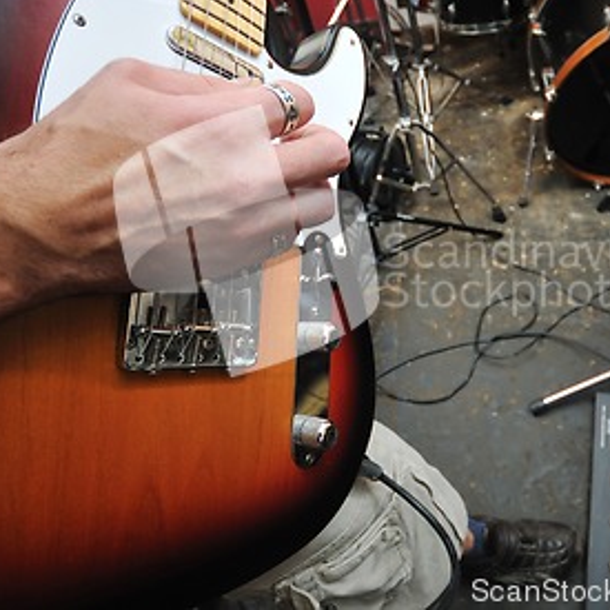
Does the spot at pixel (178, 384) fall at a range of less than 0.5 m from the camera?
(A) Yes
(B) No
Answer:
B
Measure the straight-line distance from the shoe at (522, 551) to the spot at pixel (413, 329).
(A) 0.320 m
(B) 0.173 m
(C) 0.590 m
(D) 1.090 m
Answer:
C
Could you check if the spot at pixel (413, 329) is closer to the camera than 0.8 m?
(A) No
(B) Yes
Answer:
A
In this photo, does the shoe at (522, 551) lie less than 0.9 m from the point the shot was taken from?
(A) No
(B) Yes
Answer:
A
Estimate the distance from the camera to the spot at pixel (218, 371).
(A) 0.480 m
(B) 0.714 m
Answer:
B
What's the distance between the spot at pixel (178, 384) and the spot at pixel (218, 371)?
(A) 0.045 m
(B) 0.171 m
(C) 0.331 m
(D) 0.088 m
Answer:
A
Is the spot at pixel (194, 453) nearer than 0.3 m to the camera or not?
(A) Yes
(B) No
Answer:
B
